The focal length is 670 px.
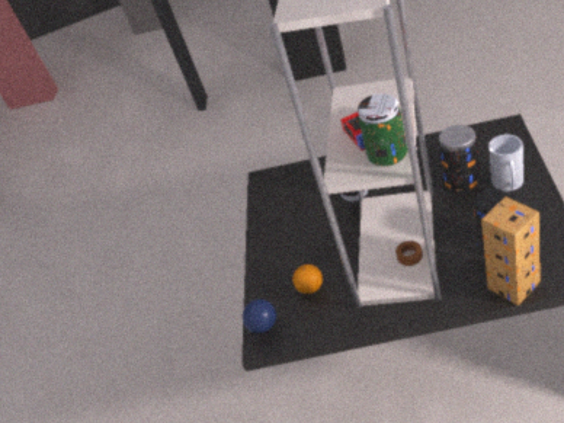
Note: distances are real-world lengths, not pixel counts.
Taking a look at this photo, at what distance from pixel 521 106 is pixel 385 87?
153.7cm

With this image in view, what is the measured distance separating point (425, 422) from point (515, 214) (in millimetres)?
848

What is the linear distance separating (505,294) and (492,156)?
333mm

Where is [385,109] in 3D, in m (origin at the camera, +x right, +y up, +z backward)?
(0.167, 0.165, -1.069)

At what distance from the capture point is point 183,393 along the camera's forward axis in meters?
2.081

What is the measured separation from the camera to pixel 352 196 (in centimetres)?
157.3

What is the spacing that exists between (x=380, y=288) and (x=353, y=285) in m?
0.078

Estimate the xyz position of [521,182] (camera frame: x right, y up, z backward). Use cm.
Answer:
(54.0, 6.6, -146.2)

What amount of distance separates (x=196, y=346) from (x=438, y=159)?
1.038 metres

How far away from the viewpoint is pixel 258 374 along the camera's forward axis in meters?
2.053

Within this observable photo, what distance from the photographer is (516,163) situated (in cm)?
141.6

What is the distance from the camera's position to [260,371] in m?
2.058

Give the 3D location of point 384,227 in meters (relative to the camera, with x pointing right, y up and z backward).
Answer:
(0.226, -0.036, -1.471)

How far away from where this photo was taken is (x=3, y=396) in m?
2.274

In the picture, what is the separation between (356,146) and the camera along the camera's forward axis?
1.199 metres

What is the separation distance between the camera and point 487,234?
1.178m

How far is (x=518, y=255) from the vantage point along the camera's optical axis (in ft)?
3.783
